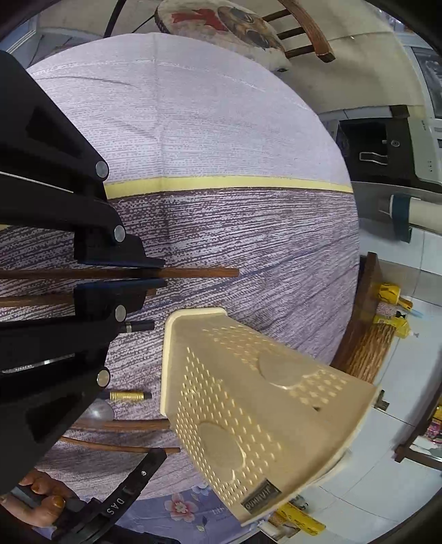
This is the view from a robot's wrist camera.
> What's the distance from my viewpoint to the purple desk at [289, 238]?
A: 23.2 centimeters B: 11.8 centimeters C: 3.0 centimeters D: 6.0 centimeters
A
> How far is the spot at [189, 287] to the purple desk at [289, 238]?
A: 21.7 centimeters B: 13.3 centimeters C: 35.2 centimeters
B
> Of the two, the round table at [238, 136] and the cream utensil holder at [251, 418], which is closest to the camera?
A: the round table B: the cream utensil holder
B
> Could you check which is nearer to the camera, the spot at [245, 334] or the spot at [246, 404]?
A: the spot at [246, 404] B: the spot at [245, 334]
A
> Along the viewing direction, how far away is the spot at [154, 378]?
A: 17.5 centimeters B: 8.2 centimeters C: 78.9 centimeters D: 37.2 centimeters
A
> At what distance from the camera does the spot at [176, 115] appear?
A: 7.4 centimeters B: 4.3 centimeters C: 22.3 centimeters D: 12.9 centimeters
D
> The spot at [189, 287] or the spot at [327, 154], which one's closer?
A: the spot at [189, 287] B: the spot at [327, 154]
A
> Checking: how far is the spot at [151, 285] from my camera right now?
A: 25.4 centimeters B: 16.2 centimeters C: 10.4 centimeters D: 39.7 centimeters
C
